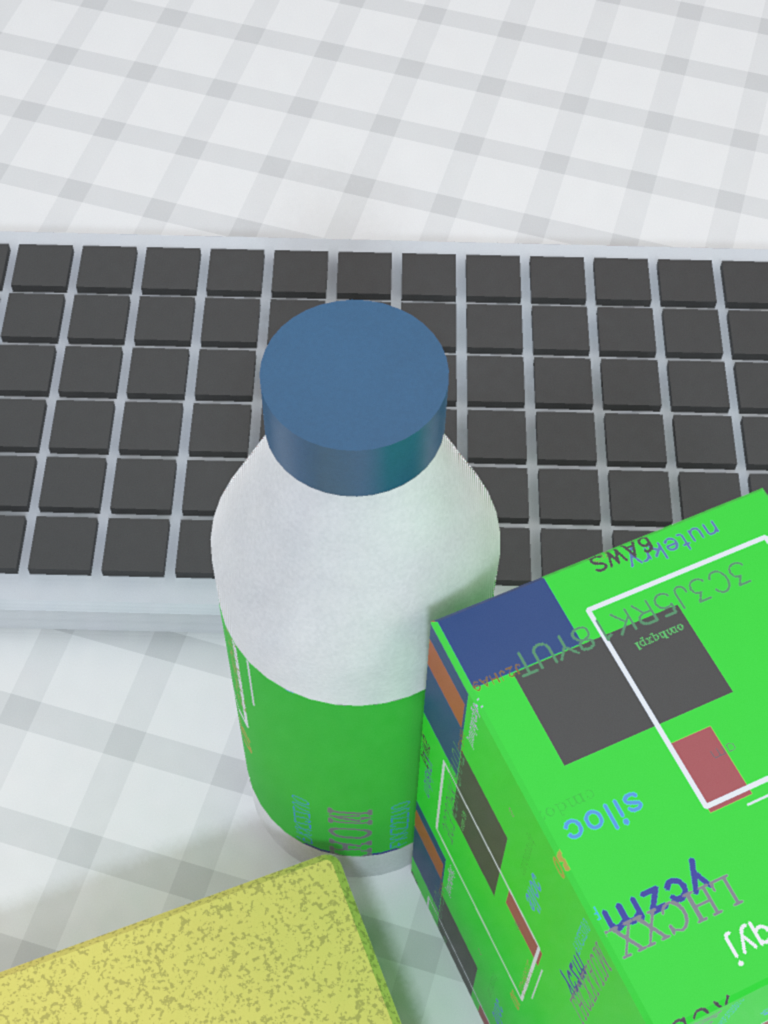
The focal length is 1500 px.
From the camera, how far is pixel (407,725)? roughly 29.1 cm
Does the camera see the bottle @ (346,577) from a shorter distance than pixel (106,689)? yes
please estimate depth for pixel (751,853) roughly 23.2 cm
